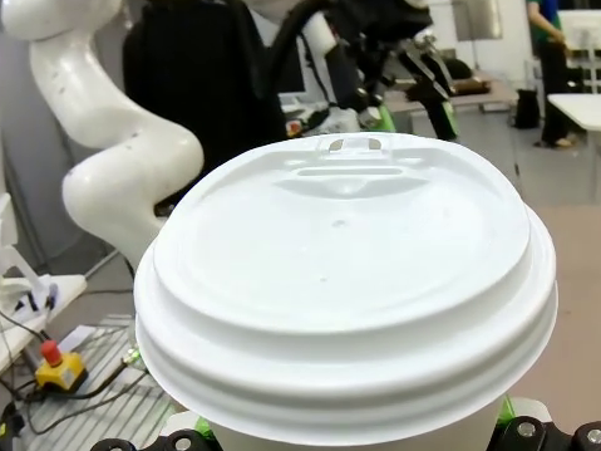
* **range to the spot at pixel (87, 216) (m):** 0.61
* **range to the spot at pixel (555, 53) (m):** 3.61
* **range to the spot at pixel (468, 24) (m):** 5.33
